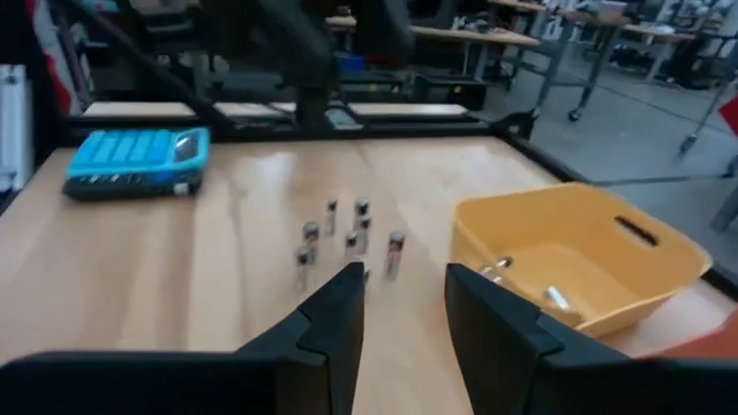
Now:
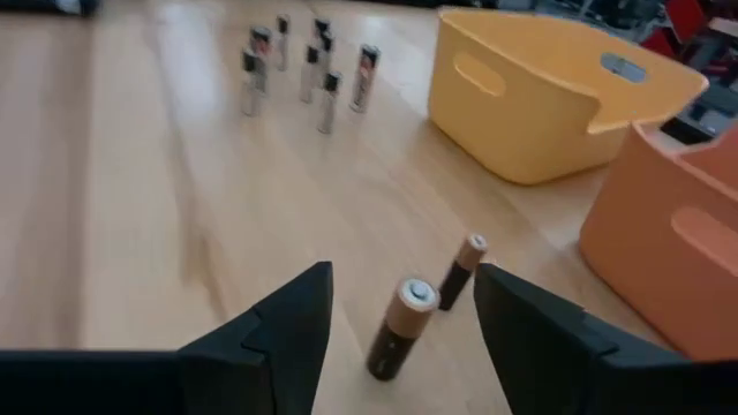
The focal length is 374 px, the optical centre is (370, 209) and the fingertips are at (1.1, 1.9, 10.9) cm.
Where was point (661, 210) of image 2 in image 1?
out of view
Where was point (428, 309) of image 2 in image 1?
out of view
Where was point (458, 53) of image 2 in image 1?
[466, 251]
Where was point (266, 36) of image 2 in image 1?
[315, 230]
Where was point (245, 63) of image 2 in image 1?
[299, 260]
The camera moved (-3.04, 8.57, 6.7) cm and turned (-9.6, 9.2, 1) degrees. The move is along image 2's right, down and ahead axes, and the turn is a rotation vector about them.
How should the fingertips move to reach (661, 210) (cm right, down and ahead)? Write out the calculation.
Match in image 1: out of view, so can't triangulate
Depth ≈ 16.5 cm
Right of the camera ≈ 13.0 cm
Down from the camera ≈ 0.1 cm
Offset = (right, down, depth) - fingertips = (13.0, 0.1, 16.5) - (1.1, 1.9, 10.9) = (11.9, -1.8, 5.6) cm
If I closed now, would that point be between the fingertips? no
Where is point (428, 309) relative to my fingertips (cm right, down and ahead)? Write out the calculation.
Match in image 1: out of view, so can't triangulate
Depth ≈ 11.2 cm
Right of the camera = (x - centre x) × depth / focal length = (428 - 370) × 11.2 / 374 = 1.7 cm
Down from the camera = (y - centre y) × depth / focal length = (309 - 209) × 11.2 / 374 = 3.0 cm
Offset = (right, down, depth) - fingertips = (1.7, 3.0, 11.2) - (1.1, 1.9, 10.9) = (0.6, 1.1, 0.3) cm
If I closed now, would that point be between the fingertips? maybe
